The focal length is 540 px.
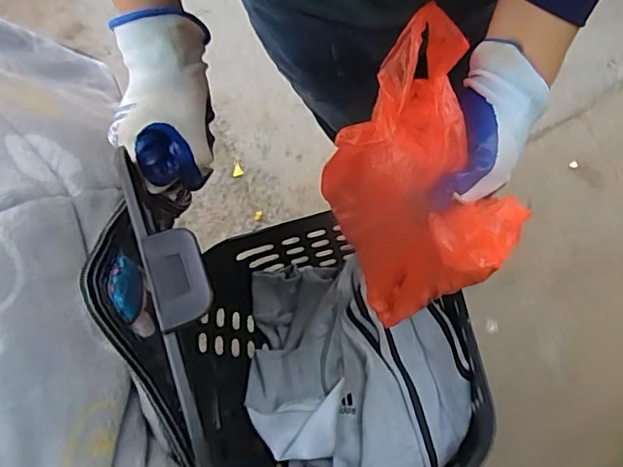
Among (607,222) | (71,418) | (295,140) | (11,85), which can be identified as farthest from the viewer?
(295,140)

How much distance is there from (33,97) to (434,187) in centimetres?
41.4

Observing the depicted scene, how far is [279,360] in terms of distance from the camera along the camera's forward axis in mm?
787

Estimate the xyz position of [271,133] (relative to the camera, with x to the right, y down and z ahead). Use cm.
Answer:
(-10.1, -28.3, 155.6)

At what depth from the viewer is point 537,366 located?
1247 millimetres

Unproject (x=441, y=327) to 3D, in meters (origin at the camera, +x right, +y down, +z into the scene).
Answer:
(0.165, 0.118, 0.681)

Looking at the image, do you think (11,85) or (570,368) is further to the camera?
(570,368)

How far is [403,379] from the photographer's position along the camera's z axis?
0.685 meters

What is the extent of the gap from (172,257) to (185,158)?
0.416 ft

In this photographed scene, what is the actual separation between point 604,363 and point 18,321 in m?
1.187

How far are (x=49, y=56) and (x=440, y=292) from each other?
54.9 cm

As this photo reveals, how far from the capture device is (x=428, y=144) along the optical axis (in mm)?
398

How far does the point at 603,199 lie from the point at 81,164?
122.9cm

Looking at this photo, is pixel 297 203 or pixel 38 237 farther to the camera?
pixel 297 203

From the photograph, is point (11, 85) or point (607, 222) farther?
point (607, 222)

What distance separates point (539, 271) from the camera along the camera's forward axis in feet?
4.271

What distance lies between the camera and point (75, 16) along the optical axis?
1.787 meters

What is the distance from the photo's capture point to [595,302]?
1.241 m

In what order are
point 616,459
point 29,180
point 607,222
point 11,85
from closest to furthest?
point 29,180 < point 11,85 < point 616,459 < point 607,222

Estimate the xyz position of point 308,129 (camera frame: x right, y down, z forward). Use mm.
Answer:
(-1, -289, 1514)

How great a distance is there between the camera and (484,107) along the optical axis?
16.04 inches

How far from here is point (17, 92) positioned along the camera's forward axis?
0.585 metres

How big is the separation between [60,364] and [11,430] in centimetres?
4.5
